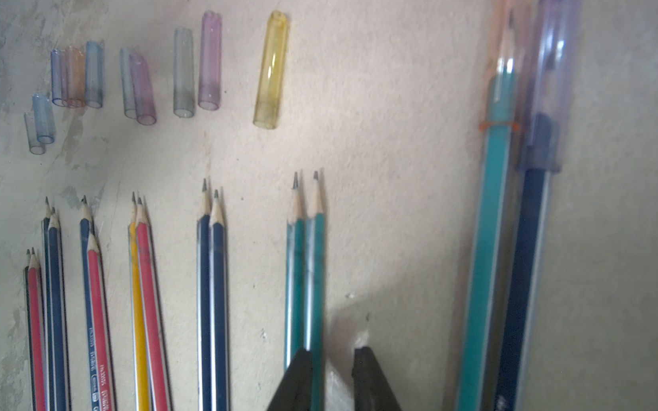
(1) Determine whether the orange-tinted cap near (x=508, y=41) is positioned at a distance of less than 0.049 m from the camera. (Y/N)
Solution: N.
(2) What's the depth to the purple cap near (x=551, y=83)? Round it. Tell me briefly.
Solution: The depth is 0.08 m.
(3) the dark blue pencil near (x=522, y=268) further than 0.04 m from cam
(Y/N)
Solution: Y.
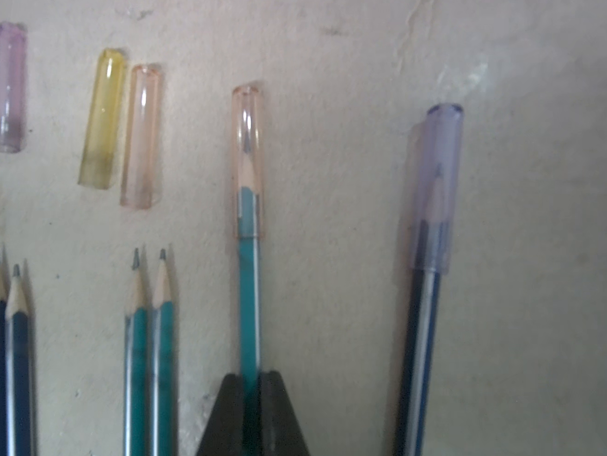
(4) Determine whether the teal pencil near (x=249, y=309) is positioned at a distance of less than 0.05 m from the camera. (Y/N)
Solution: N.
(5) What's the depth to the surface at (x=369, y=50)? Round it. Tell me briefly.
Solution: The depth is 0.11 m.
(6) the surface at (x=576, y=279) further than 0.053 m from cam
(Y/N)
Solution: Y.
